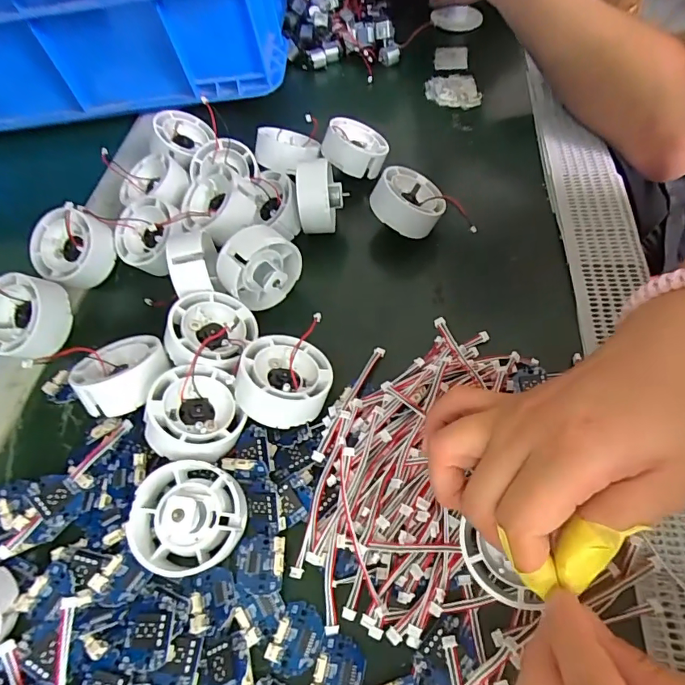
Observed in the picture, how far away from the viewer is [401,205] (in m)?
0.33

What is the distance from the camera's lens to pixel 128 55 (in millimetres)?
432

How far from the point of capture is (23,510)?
0.26 m

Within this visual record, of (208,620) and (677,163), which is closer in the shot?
(208,620)

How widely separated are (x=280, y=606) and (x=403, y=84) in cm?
50.9

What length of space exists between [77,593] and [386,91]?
1.707 feet

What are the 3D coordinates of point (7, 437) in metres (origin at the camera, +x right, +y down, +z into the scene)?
(-0.205, 0.058, 0.286)

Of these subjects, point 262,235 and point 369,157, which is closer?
point 262,235

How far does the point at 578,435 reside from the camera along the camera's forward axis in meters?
0.15

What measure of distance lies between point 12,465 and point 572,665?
0.30m

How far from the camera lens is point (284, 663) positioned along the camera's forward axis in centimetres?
20.8

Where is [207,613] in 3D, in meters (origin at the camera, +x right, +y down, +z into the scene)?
(-0.064, 0.130, 0.218)

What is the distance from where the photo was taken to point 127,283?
367 millimetres

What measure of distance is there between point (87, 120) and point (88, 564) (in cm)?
45.1

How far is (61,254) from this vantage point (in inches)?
13.67

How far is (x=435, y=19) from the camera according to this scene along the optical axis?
57.8 cm

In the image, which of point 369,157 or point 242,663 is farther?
point 369,157

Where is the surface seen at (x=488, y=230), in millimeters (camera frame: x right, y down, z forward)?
(190, -144, 587)

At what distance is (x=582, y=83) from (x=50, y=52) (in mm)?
479

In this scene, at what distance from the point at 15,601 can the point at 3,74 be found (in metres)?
0.47

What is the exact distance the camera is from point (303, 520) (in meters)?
0.24

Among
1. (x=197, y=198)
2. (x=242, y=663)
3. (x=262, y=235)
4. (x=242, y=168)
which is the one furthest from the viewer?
(x=242, y=168)

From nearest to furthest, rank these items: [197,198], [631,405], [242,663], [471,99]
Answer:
[631,405]
[242,663]
[197,198]
[471,99]
